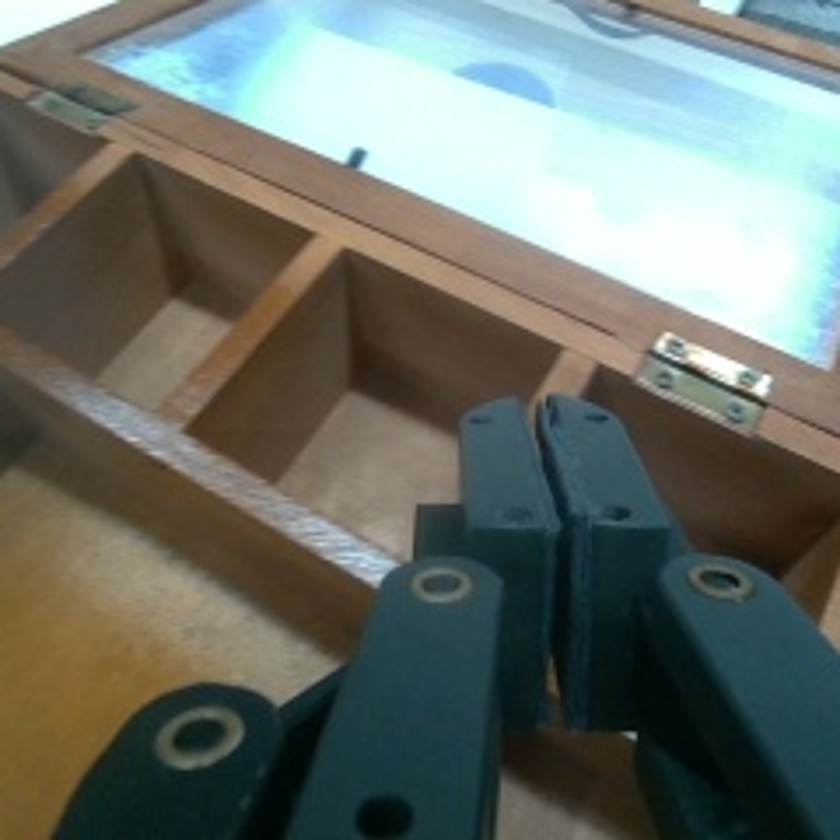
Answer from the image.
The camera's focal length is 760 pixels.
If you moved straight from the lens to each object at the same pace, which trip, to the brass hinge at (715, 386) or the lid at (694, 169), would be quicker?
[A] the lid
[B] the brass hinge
B
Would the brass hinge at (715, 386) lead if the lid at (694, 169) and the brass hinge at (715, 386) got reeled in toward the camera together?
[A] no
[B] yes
B
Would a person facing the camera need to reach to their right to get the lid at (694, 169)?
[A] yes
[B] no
B
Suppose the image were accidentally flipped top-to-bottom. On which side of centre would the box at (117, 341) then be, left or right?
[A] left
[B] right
A
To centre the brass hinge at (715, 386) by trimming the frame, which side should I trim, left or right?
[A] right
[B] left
B
